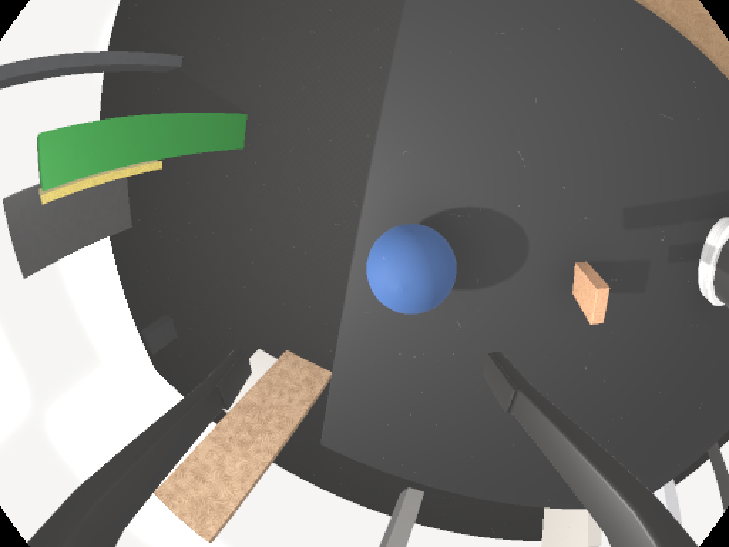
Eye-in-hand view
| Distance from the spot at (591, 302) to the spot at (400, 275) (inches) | 5.6 |
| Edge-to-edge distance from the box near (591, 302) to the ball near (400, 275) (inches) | 4.1 |
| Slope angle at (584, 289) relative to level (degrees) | 90 |
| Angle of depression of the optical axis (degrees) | 57 |
